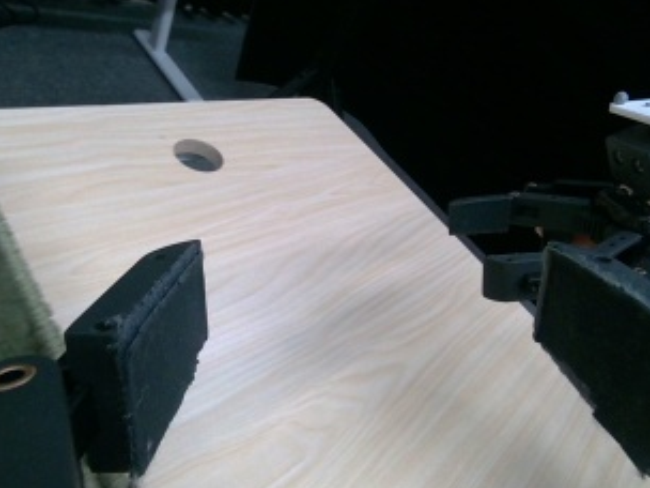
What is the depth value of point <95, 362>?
6.5 centimeters from the camera.
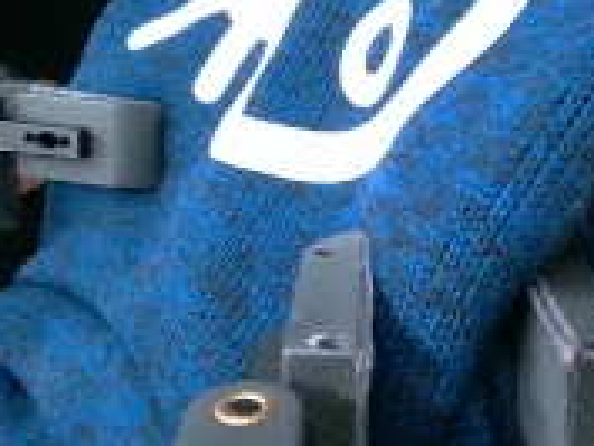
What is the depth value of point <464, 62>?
9.3 centimeters from the camera.
